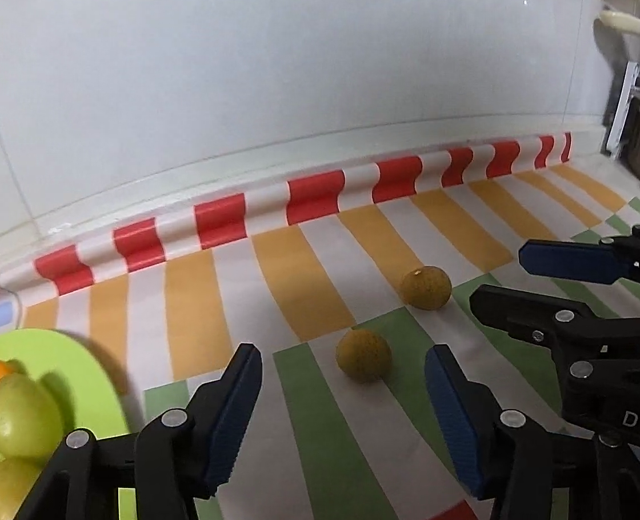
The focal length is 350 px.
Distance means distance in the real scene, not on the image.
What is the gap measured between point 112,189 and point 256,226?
117mm

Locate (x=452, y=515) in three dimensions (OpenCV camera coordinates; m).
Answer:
(0.055, 0.111, 0.115)

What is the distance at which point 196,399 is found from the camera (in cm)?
8.7

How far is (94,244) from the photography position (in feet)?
0.711

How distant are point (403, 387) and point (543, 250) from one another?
9.8 centimetres

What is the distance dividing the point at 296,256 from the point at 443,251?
0.349 feet

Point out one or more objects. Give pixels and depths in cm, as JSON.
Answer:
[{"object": "lime-green plate", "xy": [62, 354], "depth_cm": 16.7}, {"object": "white tiled wall", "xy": [262, 62], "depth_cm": 21.4}]

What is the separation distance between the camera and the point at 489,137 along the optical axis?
1.027 feet

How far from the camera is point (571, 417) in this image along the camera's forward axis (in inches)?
2.70

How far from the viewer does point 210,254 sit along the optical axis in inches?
10.07

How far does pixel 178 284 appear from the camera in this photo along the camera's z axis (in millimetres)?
233

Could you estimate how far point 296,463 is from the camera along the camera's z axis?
14.1 centimetres

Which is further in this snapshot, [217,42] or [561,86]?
[561,86]

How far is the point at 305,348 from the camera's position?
19.0 centimetres

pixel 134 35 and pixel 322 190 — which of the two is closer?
pixel 134 35

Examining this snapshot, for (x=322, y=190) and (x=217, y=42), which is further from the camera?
(x=322, y=190)

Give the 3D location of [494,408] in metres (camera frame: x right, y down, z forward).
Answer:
(0.044, 0.038, 0.076)

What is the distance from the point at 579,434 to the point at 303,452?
0.473ft
